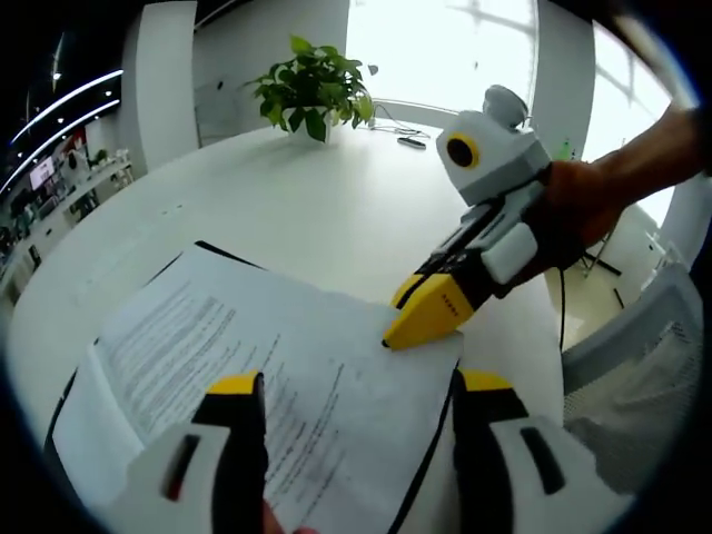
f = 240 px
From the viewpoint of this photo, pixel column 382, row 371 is 5.6 inches away.
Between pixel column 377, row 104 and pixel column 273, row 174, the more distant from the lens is pixel column 377, row 104.
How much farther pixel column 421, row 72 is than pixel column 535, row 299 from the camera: 50.8 inches.
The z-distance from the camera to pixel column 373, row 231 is 11.2 inches.
